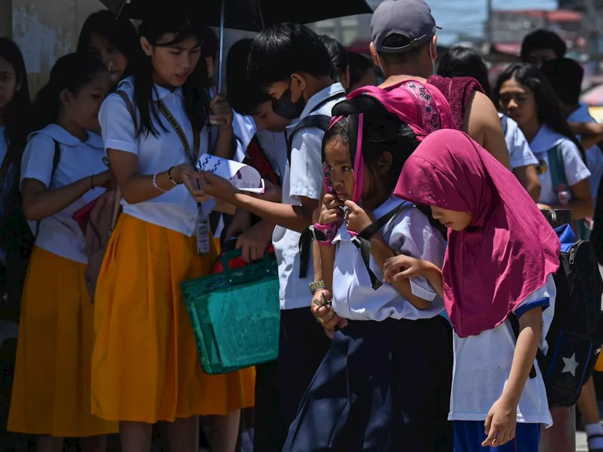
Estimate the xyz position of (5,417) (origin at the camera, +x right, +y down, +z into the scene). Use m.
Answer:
(-1.44, 0.93, 9.06)

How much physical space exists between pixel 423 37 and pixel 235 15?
1.92m

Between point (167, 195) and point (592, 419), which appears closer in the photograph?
point (167, 195)

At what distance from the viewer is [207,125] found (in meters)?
8.25

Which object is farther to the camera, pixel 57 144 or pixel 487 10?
pixel 487 10

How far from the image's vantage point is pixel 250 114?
870cm

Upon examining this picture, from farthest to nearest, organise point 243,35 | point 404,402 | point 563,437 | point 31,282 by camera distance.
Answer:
point 243,35 > point 31,282 > point 563,437 > point 404,402

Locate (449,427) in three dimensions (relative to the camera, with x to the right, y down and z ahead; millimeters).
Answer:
(481, 655, 6068)

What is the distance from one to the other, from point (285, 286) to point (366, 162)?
53.4 inches

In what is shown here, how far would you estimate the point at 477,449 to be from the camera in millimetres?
5681

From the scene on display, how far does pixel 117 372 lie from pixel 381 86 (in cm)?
186

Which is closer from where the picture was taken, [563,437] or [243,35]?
[563,437]

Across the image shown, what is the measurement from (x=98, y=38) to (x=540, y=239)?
4.99m

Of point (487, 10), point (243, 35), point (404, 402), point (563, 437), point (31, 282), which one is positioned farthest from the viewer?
point (487, 10)

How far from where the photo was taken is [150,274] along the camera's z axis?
7.77 meters

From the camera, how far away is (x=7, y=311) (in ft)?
30.1

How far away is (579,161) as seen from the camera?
32.5 feet

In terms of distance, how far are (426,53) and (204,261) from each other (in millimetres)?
1800

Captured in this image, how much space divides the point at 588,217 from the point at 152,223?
3380 millimetres

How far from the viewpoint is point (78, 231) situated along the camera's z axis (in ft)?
28.7

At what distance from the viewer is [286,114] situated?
332 inches

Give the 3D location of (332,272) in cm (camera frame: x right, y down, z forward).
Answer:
(11, 16, 653)

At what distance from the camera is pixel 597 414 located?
9.85 metres
